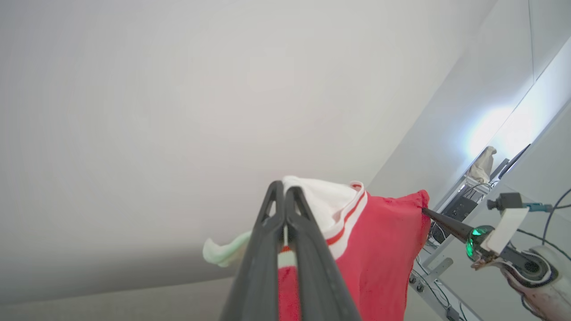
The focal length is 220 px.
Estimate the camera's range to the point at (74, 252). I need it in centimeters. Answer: 34
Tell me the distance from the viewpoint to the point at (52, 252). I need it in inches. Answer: 13
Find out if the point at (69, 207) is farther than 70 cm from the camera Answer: No
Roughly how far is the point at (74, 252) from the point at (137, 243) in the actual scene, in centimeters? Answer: 9
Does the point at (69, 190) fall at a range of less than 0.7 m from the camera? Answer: Yes
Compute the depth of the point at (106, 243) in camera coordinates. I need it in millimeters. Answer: 363
